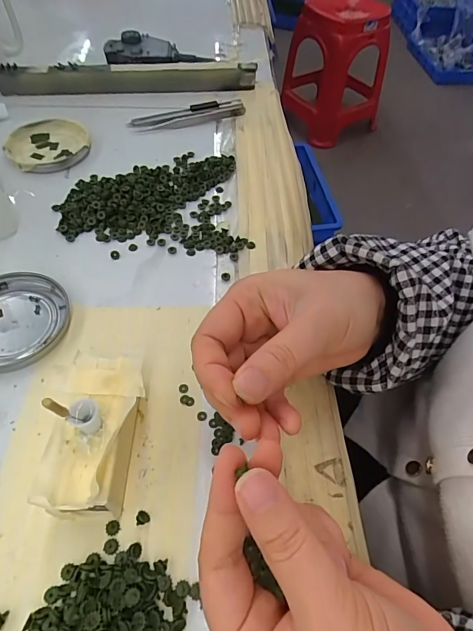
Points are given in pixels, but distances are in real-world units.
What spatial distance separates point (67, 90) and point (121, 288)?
1.041 ft

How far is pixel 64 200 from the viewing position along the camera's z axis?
1.165 feet

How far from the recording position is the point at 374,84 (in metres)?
1.807

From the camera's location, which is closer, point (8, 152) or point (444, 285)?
point (444, 285)

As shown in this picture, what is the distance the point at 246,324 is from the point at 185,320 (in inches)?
3.51

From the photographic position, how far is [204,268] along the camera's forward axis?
315mm

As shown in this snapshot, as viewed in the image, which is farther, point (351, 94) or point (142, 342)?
point (351, 94)

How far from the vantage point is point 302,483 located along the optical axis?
0.220 meters

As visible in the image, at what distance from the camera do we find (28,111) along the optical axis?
45.1cm

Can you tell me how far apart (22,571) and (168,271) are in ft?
0.678

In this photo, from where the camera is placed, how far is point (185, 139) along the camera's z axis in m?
0.452

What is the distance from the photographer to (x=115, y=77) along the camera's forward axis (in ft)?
1.505

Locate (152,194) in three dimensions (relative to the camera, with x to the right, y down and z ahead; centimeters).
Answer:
(-7.5, -10.8, 35.1)

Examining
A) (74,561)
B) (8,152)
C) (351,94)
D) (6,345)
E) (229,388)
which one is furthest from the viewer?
(351,94)

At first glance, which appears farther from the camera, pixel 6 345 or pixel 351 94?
pixel 351 94

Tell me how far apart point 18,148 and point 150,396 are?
31.4cm

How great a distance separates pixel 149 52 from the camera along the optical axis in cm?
48.8

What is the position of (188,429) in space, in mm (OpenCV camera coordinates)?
(-29, 69, 238)

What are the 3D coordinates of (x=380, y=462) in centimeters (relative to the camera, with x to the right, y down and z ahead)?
(12.3, 12.6, 33.0)

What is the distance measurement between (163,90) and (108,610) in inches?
19.97

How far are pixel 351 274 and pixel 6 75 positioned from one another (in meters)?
0.470

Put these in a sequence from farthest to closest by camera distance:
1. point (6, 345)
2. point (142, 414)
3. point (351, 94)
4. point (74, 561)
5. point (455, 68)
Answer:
point (455, 68)
point (351, 94)
point (6, 345)
point (142, 414)
point (74, 561)

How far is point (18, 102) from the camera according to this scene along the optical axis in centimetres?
45.8
